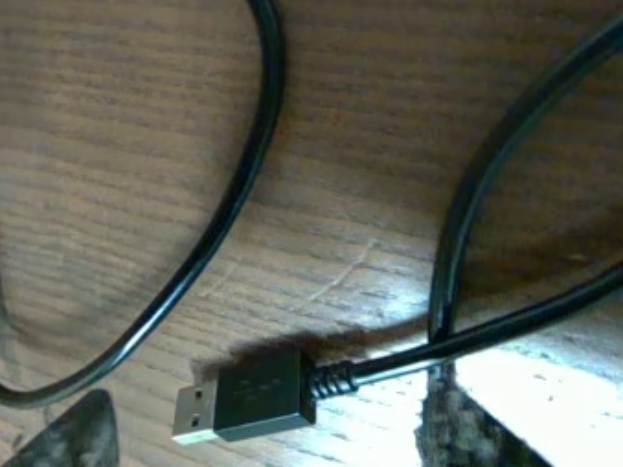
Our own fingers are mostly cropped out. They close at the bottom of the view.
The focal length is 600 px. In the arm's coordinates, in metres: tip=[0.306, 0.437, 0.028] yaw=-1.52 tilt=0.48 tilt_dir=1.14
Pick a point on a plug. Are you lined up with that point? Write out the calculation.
Plug: pixel (252, 403)
Where the gripper would land: (319, 380)
Error right in the image ≈ -0.013 m
Error up in the image ≈ -0.006 m
Image right, in the arm's axes = (cos(yaw), sin(yaw)) = (cos(-1.52), sin(-1.52)) = (0.051, -0.999)
Image up, in the arm's axes = (-sin(yaw), cos(yaw)) = (0.999, 0.051)
Move = error right · image right + error up · image up = -0.013 · (0.051, -0.999) + (-0.006) · (0.999, 0.051) = (-0.007, 0.013) m
Target = tip + move = (0.306, 0.437) + (-0.007, 0.013) = (0.299, 0.450) m
Distance to move = √((-0.007)² + 0.013²) = 0.015 m
Lined up (within 0.02 m)? 0.015 < 0.02, so yes
